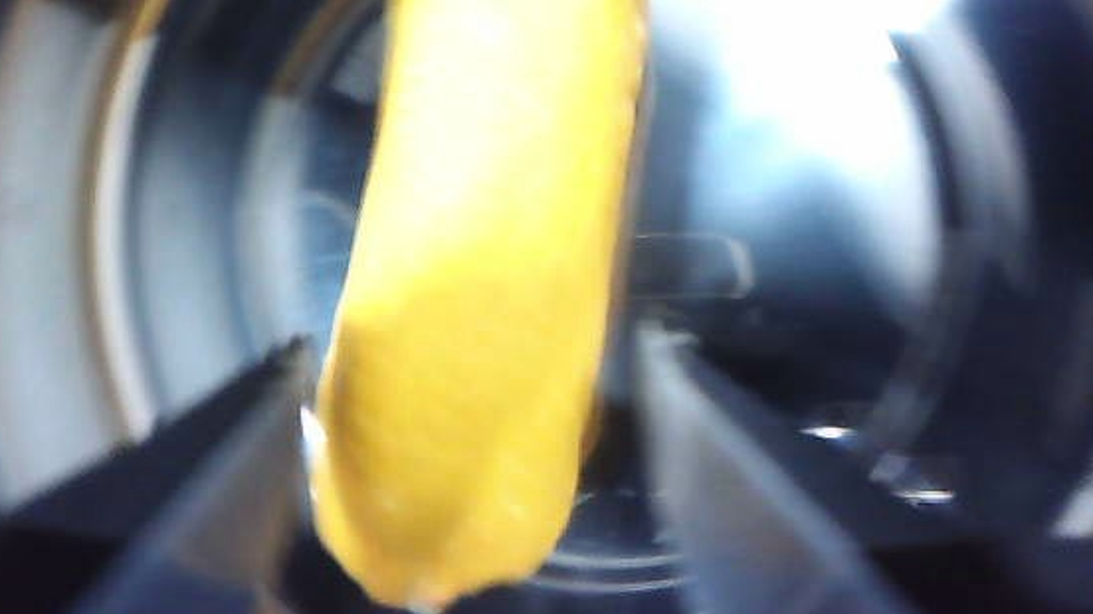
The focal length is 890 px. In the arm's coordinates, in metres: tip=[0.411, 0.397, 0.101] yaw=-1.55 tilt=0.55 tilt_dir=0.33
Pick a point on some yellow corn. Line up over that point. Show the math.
Yellow corn: at (488, 169)
Spot straight below the gripper: (492, 357)
Gap right in the picture ≈ 0.002 m
Gap up in the picture ≈ 0.026 m
Picture right, in the arm's axes = (cos(yaw), sin(yaw)) = (cos(-1.55), sin(-1.55)) = (0.021, -1.000)
Picture up, in the arm's axes = (-sin(yaw), cos(yaw)) = (1.000, 0.021)
Move = gap right · picture right + gap up · picture up = 0.002 · (0.021, -1.000) + 0.026 · (1.000, 0.021) = (0.026, -0.001) m
New position = tip + move = (0.411, 0.397) + (0.026, -0.001) = (0.437, 0.396) m
Distance to move = √(0.026² + (-0.001)²) = 0.026 m
Lined up before moving (within 0.02 m)? 0.026 ≥ 0.02, so no
